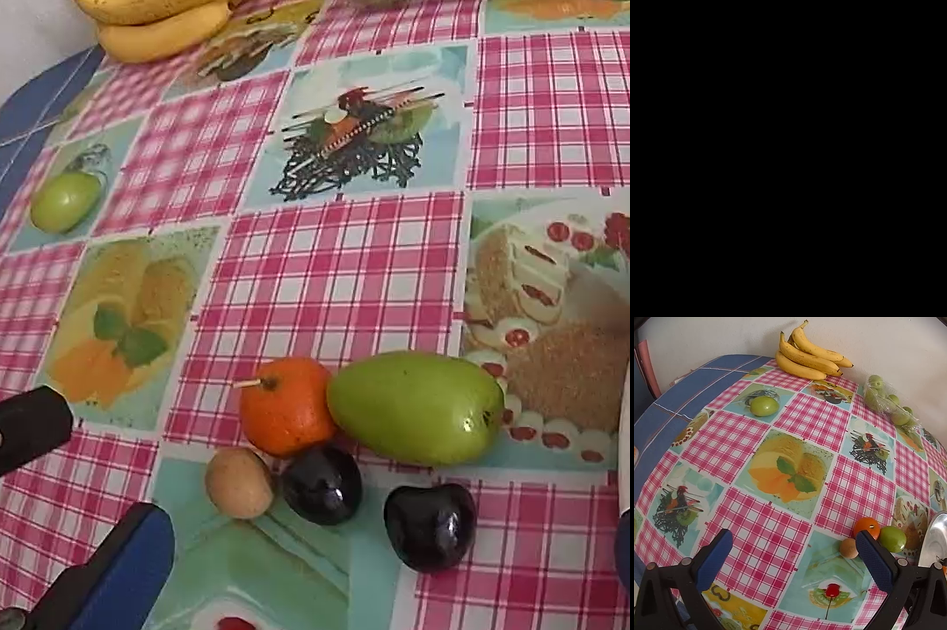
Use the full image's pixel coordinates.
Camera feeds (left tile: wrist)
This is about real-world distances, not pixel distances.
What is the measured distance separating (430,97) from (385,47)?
6.3 cm

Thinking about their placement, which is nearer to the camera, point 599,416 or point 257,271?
point 599,416

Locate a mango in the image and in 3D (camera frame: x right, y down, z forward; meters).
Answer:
[415, 406], at (0.029, 0.027, 0.154)

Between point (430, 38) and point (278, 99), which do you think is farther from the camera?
point (278, 99)

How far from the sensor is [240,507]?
6.90 inches

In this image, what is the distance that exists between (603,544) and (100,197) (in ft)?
1.185

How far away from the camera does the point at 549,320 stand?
0.180m

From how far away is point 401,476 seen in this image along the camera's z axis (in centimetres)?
17.5

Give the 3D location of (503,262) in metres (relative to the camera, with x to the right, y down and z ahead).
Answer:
(0.072, -0.021, 0.198)

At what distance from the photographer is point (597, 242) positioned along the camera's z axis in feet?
0.607

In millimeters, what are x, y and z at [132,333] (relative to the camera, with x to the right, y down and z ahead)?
(-95, 8, 269)

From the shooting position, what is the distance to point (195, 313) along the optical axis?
0.255 m

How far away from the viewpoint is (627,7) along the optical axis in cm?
24.2

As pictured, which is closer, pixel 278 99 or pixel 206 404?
pixel 206 404

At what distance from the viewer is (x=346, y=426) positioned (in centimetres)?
16.8

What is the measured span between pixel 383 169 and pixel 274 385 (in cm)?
12.5

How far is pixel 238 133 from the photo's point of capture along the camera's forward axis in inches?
12.50

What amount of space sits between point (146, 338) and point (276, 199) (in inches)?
3.76
